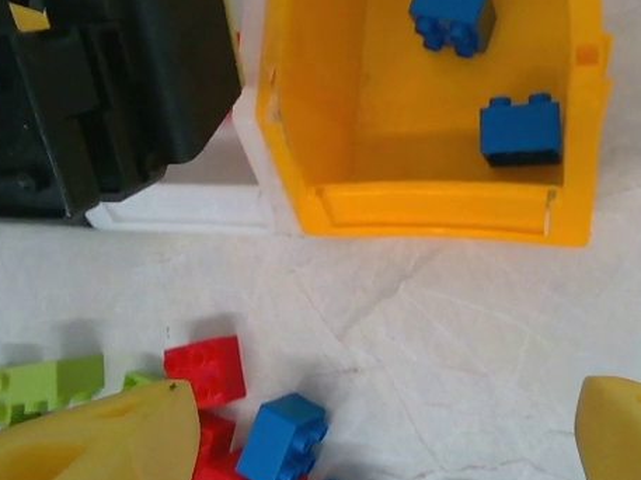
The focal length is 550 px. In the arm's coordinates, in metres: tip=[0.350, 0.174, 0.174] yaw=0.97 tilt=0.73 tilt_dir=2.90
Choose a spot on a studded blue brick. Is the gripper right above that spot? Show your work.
Studded blue brick: pixel (291, 423)
Going straight down, the gripper lands at: (494, 353)
Offset right in the image ≈ -0.084 m
Offset up in the image ≈ -0.027 m
Image right, in the arm's axes = (cos(yaw), sin(yaw)) = (cos(0.97), sin(0.97)) = (0.565, 0.825)
Image up, in the arm's axes = (-sin(yaw), cos(yaw)) = (-0.825, 0.565)
Move = offset right × image right + offset up × image up = -0.084 × (0.565, 0.825) + (-0.027) × (-0.825, 0.565) = (-0.025, -0.085) m
Target = tip + move = (0.350, 0.174) + (-0.025, -0.085) = (0.325, 0.089) m
Distance to move = √((-0.025)² + (-0.085)²) = 0.089 m
Lined up (within 0.02 m)? 0.089 ≥ 0.02, so no
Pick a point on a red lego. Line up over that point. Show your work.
Red lego: pixel (209, 365)
Going straight down, the gripper lands at: (494, 353)
Offset right in the image ≈ -0.133 m
Offset up in the image ≈ -0.005 m
Image right, in the arm's axes = (cos(yaw), sin(yaw)) = (cos(0.97), sin(0.97)) = (0.565, 0.825)
Image up, in the arm's axes = (-sin(yaw), cos(yaw)) = (-0.825, 0.565)
Move = offset right × image right + offset up × image up = -0.133 × (0.565, 0.825) + (-0.005) × (-0.825, 0.565) = (-0.071, -0.113) m
Target = tip + move = (0.350, 0.174) + (-0.071, -0.113) = (0.279, 0.061) m
Distance to move = √((-0.071)² + (-0.113)²) = 0.133 m
Lined up before moving (within 0.02 m)? 0.133 ≥ 0.02, so no
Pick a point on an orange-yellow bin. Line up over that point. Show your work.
Orange-yellow bin: pixel (369, 117)
Going straight down, the gripper lands at: (494, 353)
Offset right in the image ≈ -0.054 m
Offset up in the image ≈ 0.114 m
Image right, in the arm's axes = (cos(yaw), sin(yaw)) = (cos(0.97), sin(0.97)) = (0.565, 0.825)
Image up, in the arm's axes = (-sin(yaw), cos(yaw)) = (-0.825, 0.565)
Move = offset right × image right + offset up × image up = -0.054 × (0.565, 0.825) + 0.114 × (-0.825, 0.565) = (-0.125, 0.020) m
Target = tip + move = (0.350, 0.174) + (-0.125, 0.020) = (0.225, 0.194) m
Distance to move = √((-0.125)² + 0.020²) = 0.127 m
Lined up before moving (within 0.02 m)? 0.127 ≥ 0.02, so no
